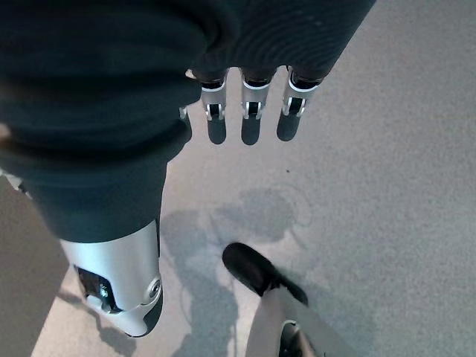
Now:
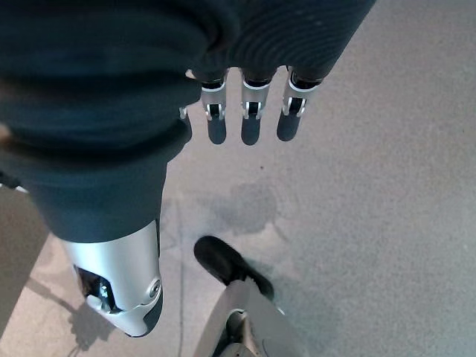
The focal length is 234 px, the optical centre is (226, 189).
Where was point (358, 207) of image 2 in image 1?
[394, 209]
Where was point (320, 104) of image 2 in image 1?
[346, 104]
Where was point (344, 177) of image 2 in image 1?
[377, 178]
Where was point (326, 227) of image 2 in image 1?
[360, 231]
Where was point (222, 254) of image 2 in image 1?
[251, 262]
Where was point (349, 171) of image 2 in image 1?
[382, 172]
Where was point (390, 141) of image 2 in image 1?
[424, 139]
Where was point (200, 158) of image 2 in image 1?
[224, 165]
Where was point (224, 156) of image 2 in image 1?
[248, 161]
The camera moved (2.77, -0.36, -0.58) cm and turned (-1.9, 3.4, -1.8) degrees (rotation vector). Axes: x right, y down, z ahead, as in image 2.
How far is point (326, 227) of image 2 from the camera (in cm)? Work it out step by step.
In image 1: (360, 231)
Lens distortion: small
Corrected for the turn = (360, 231) rotated by (1.9, -3.4, 1.8) degrees = (340, 226)
Parallax in x = 340 − 326 = 14 px
Pixels from centre = 340 − 226 = 114 px
Depth = (focal length × move right − pixels from centre × move ahead) / parallax = (234 × 2.77 − 114 × (-0.58)) / 14 = (648.18 − (-66.12)) / 14 = 714.3 / 14 = 51.0 cm
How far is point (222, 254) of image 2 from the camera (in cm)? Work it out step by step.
In image 1: (251, 262)
Lens distortion: small
Corrected for the turn = (251, 262) rotated by (1.9, -3.4, 1.8) degrees = (235, 254)
Parallax in x = 235 − 222 = 13 px
Pixels from centre = 235 − 226 = 9 px
Depth = (focal length × move right − pixels from centre × move ahead) / parallax = (234 × 2.77 − 9 × (-0.58)) / 13 = (648.18 − (-5.22)) / 13 = 653.4 / 13 = 50.3 cm
